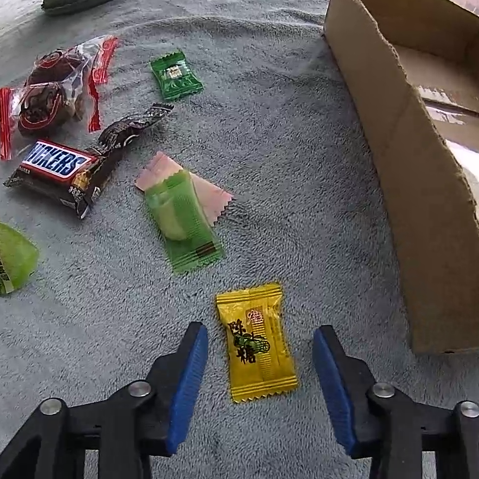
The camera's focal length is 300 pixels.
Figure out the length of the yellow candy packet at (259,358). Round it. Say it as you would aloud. five centimetres
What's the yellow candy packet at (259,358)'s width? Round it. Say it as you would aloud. two centimetres
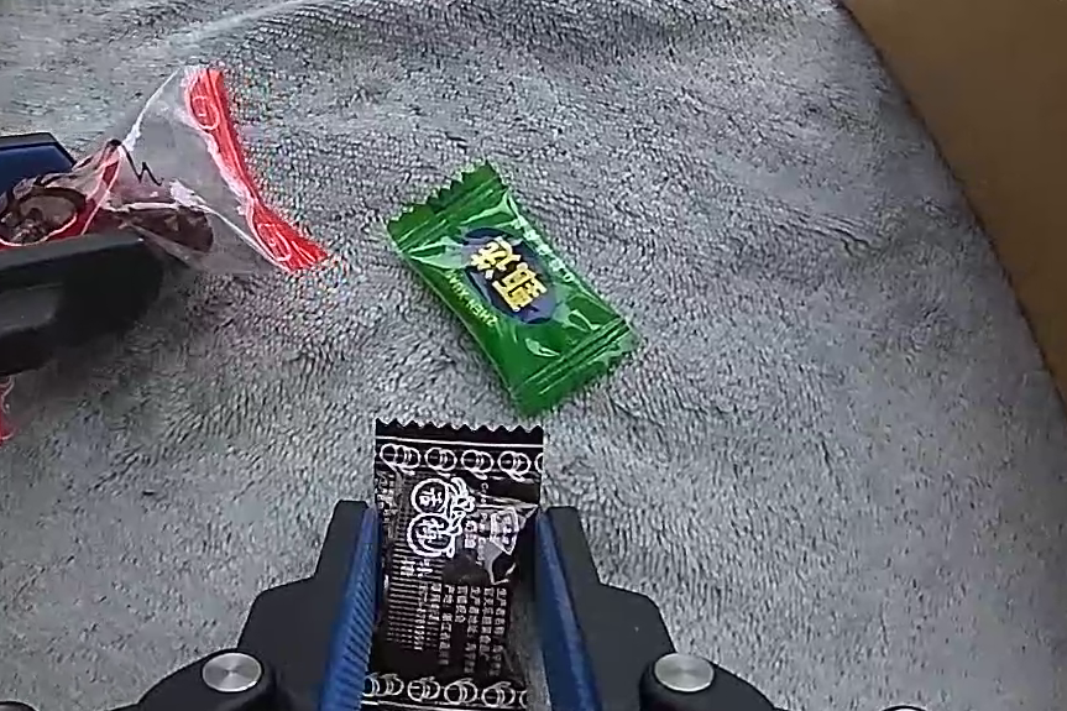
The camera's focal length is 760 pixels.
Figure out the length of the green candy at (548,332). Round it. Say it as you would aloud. five centimetres
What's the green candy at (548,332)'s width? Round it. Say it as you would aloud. two centimetres
